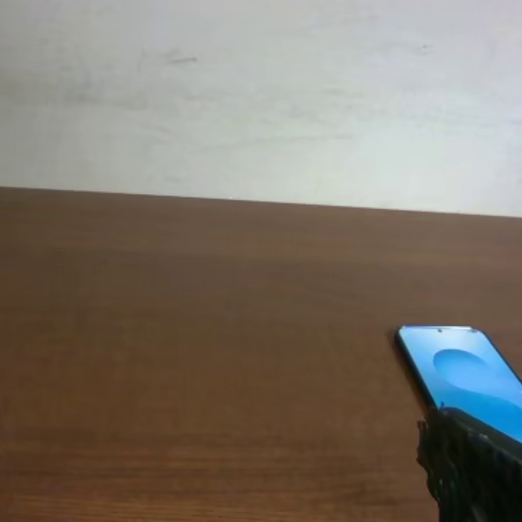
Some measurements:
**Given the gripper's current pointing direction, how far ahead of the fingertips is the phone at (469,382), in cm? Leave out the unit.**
20.1

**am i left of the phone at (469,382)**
yes

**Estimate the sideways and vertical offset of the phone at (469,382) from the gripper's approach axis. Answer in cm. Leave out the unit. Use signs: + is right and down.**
18.8, 15.9

